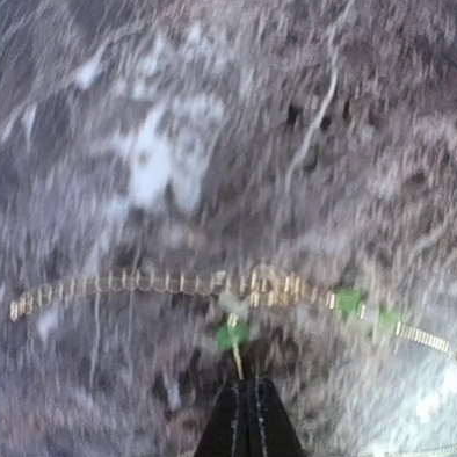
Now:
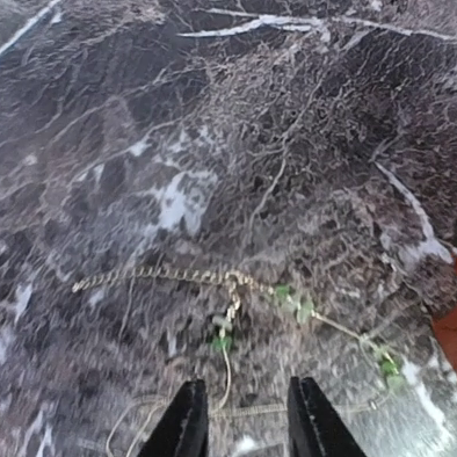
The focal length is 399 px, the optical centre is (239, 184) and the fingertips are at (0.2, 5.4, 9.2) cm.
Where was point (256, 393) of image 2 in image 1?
[311, 450]
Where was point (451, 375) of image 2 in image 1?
out of view
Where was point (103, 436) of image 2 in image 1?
out of view
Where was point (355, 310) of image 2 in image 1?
out of view
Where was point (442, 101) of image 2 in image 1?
out of view
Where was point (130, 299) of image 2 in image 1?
[98, 326]
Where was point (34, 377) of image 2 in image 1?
out of view
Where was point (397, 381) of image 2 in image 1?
out of view
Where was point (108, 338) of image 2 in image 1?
[74, 383]
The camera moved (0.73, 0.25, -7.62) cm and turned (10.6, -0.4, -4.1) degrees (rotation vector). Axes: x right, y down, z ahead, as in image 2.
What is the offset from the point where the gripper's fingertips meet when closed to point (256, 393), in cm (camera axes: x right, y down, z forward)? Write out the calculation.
In image 1: (311, 450)
Lens distortion: too large to triangulate
Estimated depth ≈ 15.3 cm
Right of the camera ≈ 0.7 cm
Down from the camera ≈ 8.8 cm
From the fingertips = (right, down, depth) − fingertips = (0.7, 8.8, 15.3) − (0.2, 5.4, 9.2) = (0.5, 3.4, 6.1) cm
Between the fingers? no
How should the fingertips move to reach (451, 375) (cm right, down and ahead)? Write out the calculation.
In image 1: out of view, so can't triangulate
Estimated depth ≈ 15.0 cm
Right of the camera ≈ 9.7 cm
Down from the camera ≈ 8.7 cm
From the fingertips = (right, down, depth) − fingertips = (9.7, 8.7, 15.0) − (0.2, 5.4, 9.2) = (9.5, 3.3, 5.8) cm
Between the fingers? no
